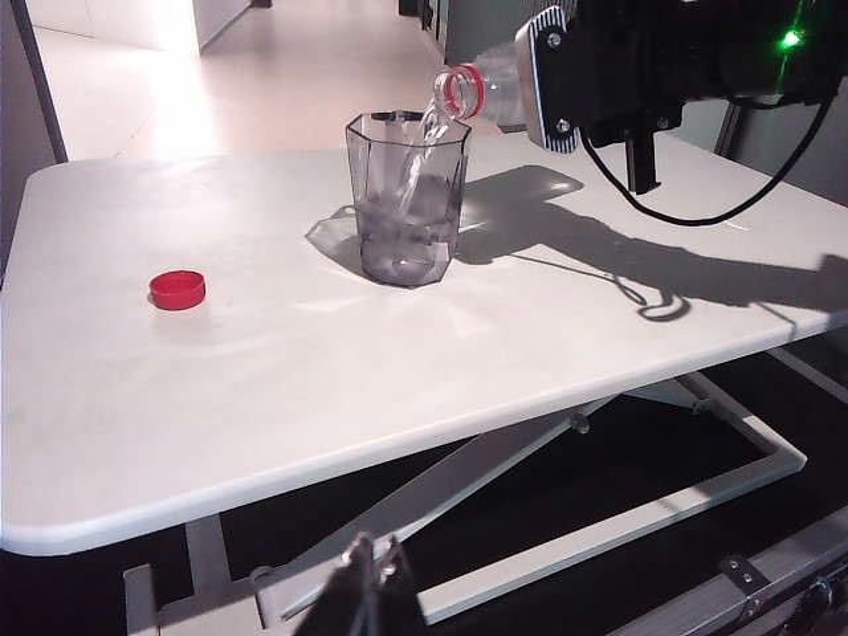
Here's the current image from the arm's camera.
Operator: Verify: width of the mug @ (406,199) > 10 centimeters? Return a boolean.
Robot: false
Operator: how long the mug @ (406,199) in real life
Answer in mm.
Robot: 123 millimeters
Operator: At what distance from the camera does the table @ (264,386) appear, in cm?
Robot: 33.0 centimeters
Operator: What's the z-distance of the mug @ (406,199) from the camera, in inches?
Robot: 15.5 inches
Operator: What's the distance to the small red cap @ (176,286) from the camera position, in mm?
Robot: 392 millimeters
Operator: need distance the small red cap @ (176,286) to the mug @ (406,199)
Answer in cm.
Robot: 15.9 centimeters
